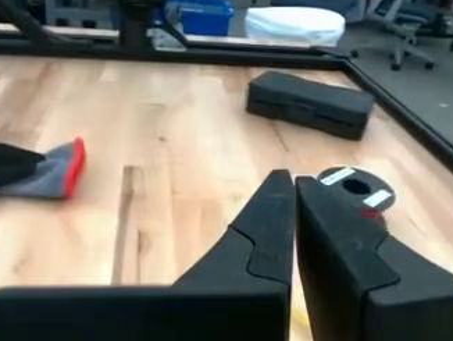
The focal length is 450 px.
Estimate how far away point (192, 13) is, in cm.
208.8
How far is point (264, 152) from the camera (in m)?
0.501
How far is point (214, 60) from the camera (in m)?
0.759
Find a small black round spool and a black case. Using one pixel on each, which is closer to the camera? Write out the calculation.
Small black round spool: at (356, 184), depth: about 40.4 cm
Black case: at (328, 107), depth: about 55.5 cm
Comparison: 40.4 < 55.5
Answer: small black round spool
